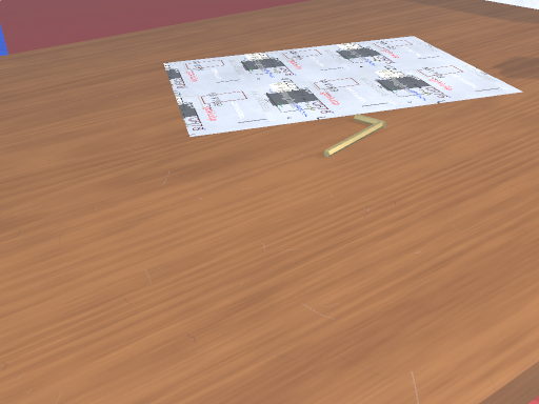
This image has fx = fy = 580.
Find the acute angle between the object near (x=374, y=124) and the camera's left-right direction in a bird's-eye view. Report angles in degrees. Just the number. 47
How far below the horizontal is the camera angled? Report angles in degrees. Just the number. 30
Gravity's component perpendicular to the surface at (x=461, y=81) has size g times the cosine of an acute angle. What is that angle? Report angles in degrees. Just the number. 0
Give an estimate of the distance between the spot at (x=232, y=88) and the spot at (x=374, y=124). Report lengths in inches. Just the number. 6
